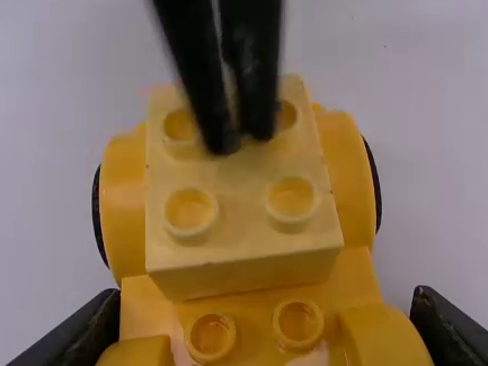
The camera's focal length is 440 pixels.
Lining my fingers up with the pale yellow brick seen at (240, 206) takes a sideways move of 0.5 centimetres left.
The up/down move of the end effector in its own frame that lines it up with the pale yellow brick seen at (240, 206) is 3.2 centimetres up.
